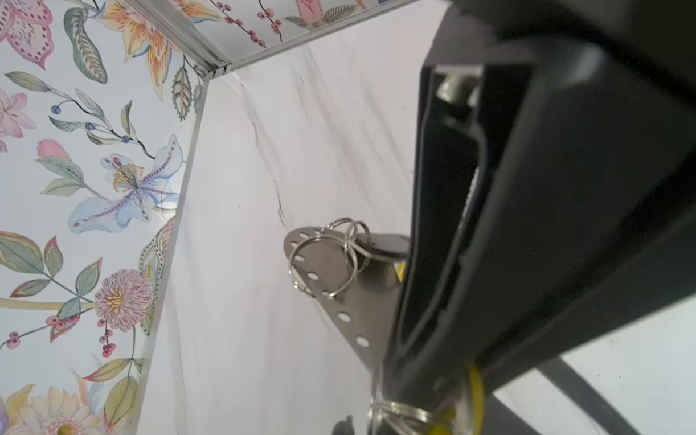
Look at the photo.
[request] At what distance from the camera does the spot at pixel (72, 105) appear?
[reply] 24.1 inches.
[request] Are the camera and the spot at pixel (479, 307) separated by more than 3 inches? True or false?
[reply] False.
[request] Give me the range from the camera to the spot at pixel (196, 91).
[reply] 32.1 inches.
[request] I'd like the distance from the camera to the spot at pixel (35, 197).
[reply] 22.0 inches.
[request] Does the spot at pixel (103, 370) fall at a range of less than 15 inches from the camera? True or false?
[reply] False.
